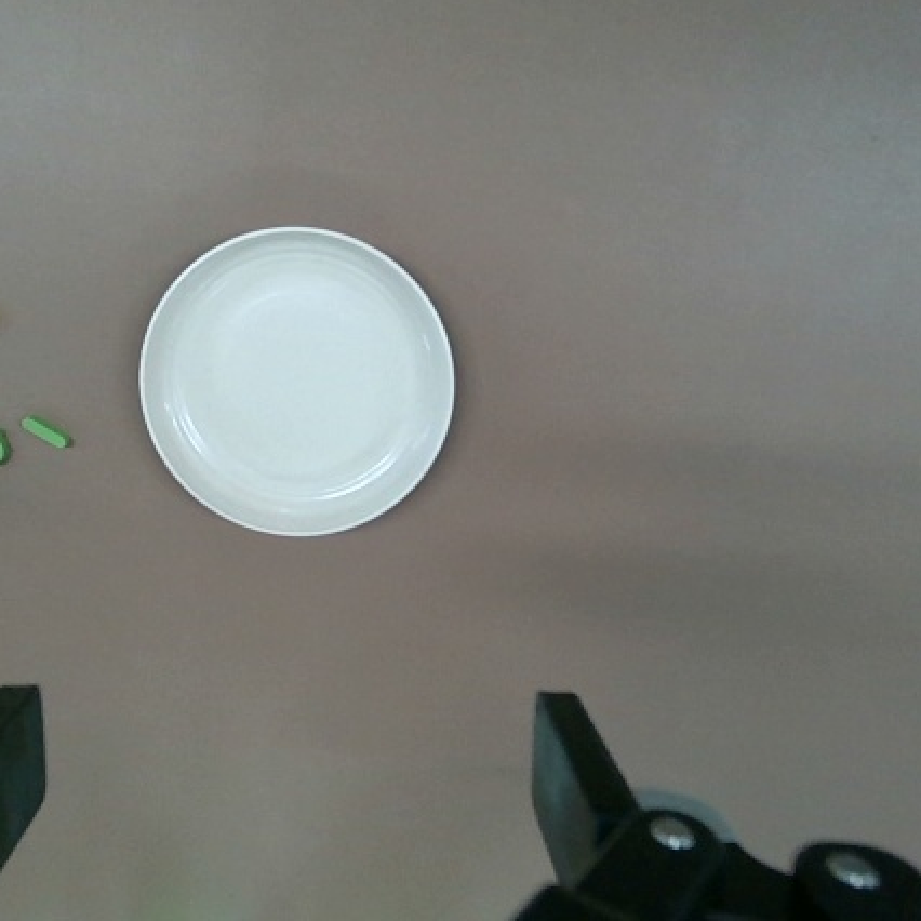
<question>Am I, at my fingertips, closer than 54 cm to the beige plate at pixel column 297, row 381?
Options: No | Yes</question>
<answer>Yes</answer>
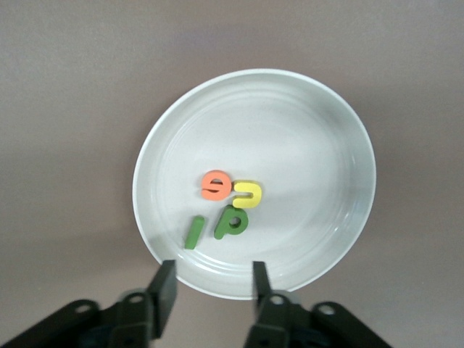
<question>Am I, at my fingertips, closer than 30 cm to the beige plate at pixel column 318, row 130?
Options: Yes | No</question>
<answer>Yes</answer>
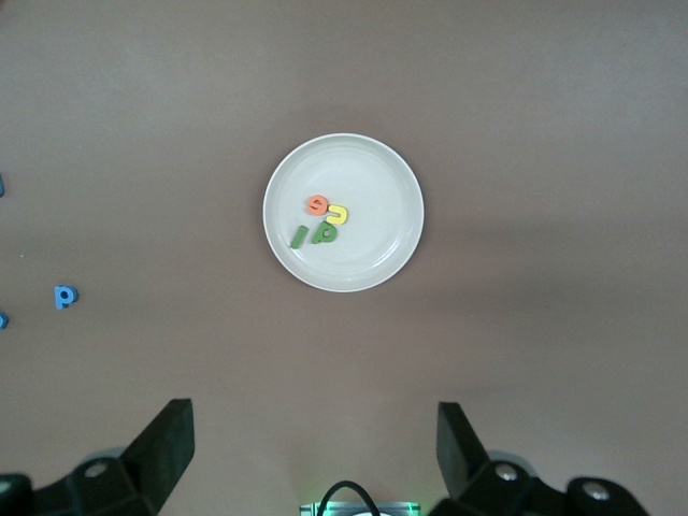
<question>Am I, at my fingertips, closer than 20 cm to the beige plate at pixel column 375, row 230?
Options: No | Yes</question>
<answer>No</answer>
